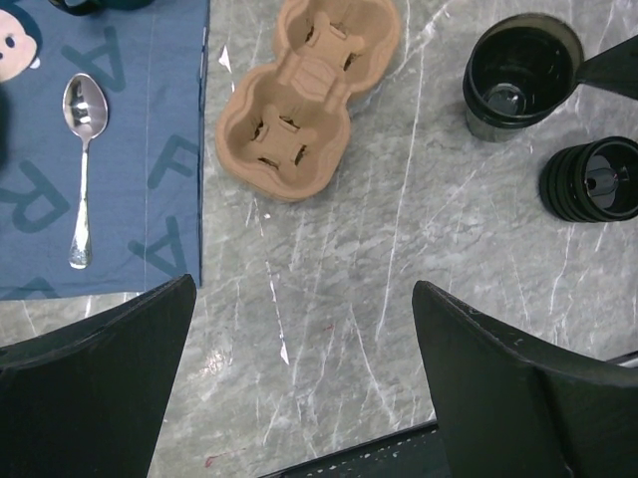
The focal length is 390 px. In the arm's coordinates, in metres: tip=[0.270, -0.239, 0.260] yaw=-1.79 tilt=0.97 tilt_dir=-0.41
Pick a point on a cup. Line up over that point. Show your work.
Cup: pixel (523, 64)
Going straight down, the gripper lands at: (246, 273)
Error right in the image ≈ 0.249 m
Error up in the image ≈ 0.203 m
Image right, in the arm's axes = (cos(yaw), sin(yaw)) = (cos(-1.79), sin(-1.79)) = (-0.217, -0.976)
Image up, in the arm's axes = (-sin(yaw), cos(yaw)) = (0.976, -0.217)
Move = error right × image right + error up × image up = 0.249 × (-0.217, -0.976) + 0.203 × (0.976, -0.217) = (0.144, -0.287) m
Target = tip + move = (0.270, -0.239) + (0.144, -0.287) = (0.414, -0.526) m
Distance to move = √(0.144² + (-0.287)²) = 0.321 m
Lined up before the move (within 0.02 m)? 0.321 ≥ 0.02, so no
